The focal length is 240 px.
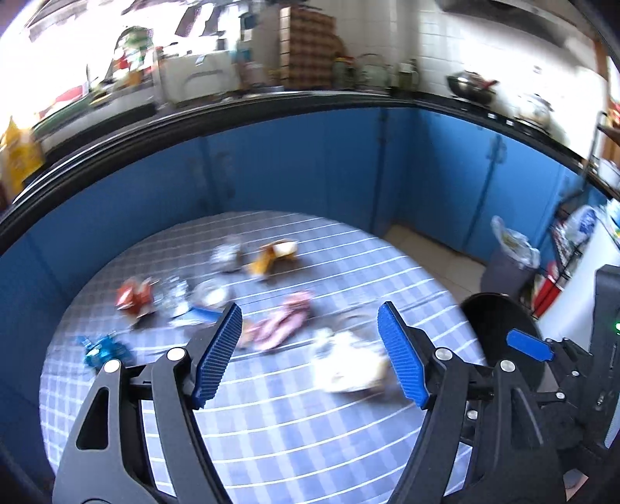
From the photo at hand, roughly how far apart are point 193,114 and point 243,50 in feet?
2.311

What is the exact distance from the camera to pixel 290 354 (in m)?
0.219

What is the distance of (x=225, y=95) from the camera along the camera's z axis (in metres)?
0.729

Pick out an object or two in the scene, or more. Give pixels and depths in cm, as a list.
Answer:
- checked counter [295,434]: 15.7 cm

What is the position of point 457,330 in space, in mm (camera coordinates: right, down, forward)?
(171, 93, 228)

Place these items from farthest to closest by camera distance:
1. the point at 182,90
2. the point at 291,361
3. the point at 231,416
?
the point at 182,90
the point at 291,361
the point at 231,416

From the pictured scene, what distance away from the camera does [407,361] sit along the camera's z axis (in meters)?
0.077

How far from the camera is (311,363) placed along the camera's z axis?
0.212m

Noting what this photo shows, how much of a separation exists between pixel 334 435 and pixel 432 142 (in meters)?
1.283

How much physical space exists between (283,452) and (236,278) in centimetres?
21.4

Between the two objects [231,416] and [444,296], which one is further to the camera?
[444,296]

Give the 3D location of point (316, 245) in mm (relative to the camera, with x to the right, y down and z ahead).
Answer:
(11, -6, 346)

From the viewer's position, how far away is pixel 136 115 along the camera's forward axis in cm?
58.2

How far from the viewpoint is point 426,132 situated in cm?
102.6

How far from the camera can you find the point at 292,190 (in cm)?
62.8

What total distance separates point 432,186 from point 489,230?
40.8cm

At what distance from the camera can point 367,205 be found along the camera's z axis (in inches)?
40.56
